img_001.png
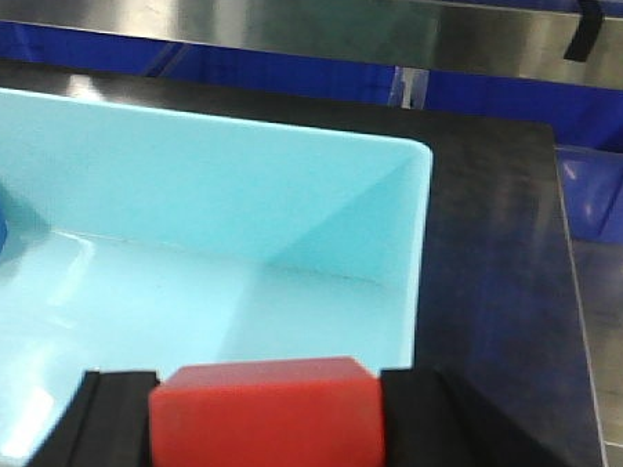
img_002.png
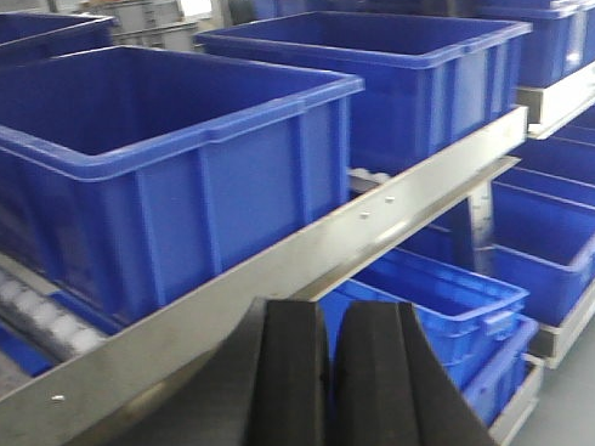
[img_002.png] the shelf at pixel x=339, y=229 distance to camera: 717 millimeters
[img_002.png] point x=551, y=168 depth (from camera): 2029 millimeters
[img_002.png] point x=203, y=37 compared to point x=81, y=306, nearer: Point x=81, y=306
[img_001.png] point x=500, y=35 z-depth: 563 millimeters
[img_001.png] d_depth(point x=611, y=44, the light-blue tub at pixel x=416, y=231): 232 millimeters
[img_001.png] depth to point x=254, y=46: 608 millimeters
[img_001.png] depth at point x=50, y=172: 433 millimeters
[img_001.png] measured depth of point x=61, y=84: 647 millimeters
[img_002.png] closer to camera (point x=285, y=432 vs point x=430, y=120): Point x=285, y=432
